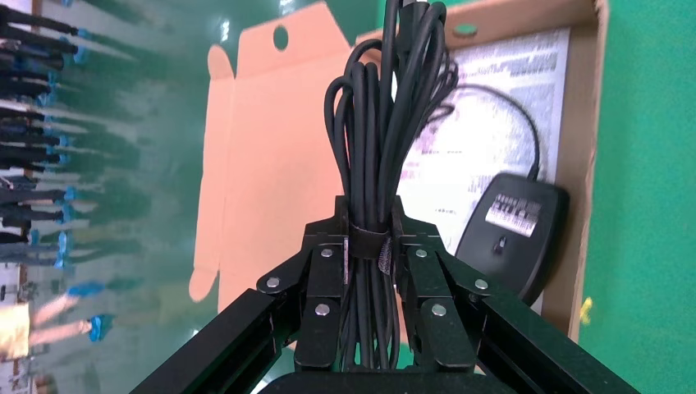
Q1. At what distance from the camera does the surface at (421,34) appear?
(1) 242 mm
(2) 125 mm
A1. (2) 125 mm

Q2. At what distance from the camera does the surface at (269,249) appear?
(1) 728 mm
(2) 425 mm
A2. (2) 425 mm

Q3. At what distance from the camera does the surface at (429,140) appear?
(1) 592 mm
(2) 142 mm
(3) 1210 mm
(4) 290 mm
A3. (4) 290 mm

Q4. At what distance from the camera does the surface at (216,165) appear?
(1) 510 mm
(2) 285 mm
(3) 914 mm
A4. (1) 510 mm

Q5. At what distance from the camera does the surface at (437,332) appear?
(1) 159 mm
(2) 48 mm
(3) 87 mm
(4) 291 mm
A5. (3) 87 mm

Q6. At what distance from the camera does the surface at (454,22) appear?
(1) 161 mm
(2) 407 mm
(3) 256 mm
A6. (3) 256 mm

